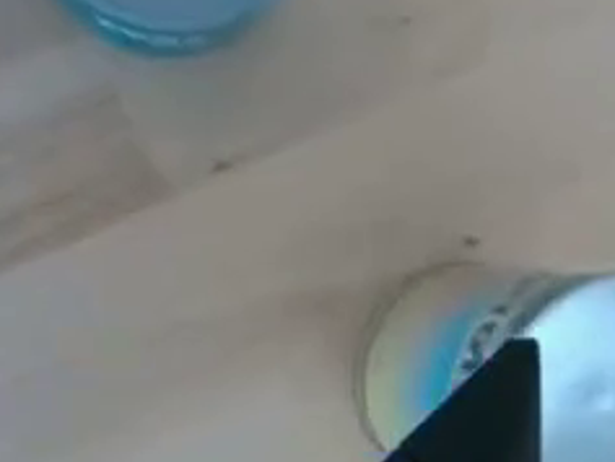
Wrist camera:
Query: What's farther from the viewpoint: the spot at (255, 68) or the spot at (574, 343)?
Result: The spot at (255, 68) lies farther out.
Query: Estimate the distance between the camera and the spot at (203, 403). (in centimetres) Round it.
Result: Maybe 24 centimetres.
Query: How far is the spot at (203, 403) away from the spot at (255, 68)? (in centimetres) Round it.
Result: About 9 centimetres, straight-line.
